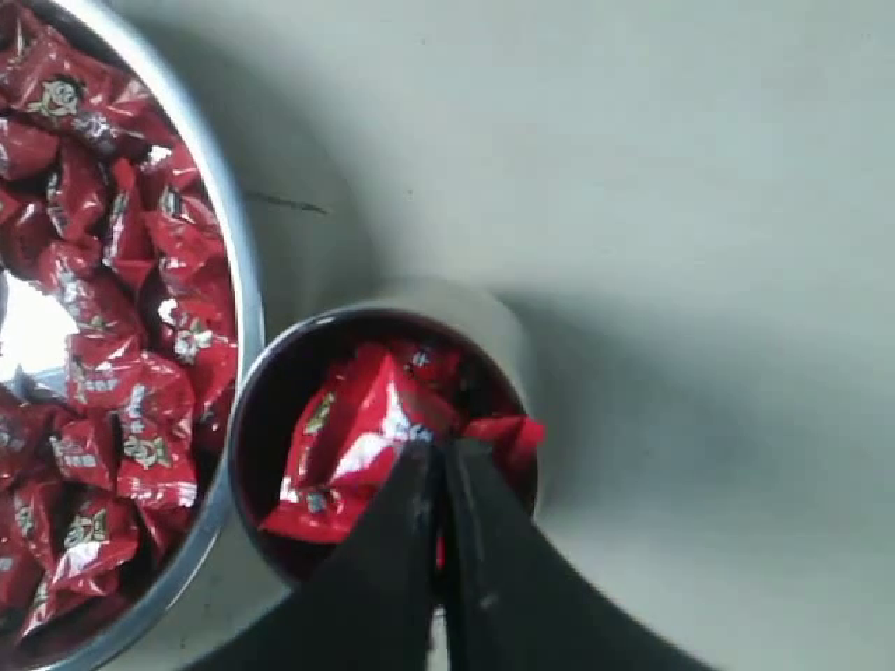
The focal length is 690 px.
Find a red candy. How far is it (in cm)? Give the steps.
Location: (101, 541)
Edges: (84, 591), (115, 499)
Size in pixels = √((115 − 84)² + (591 − 499)²) = 97 px
Actual size ≈ 3.0 cm
Depth = focal length × actual size / size in pixels = 690 × 3.0 / 97 = 21.3 cm
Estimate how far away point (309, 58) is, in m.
0.219
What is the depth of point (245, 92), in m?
0.223
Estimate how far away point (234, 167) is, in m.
0.225
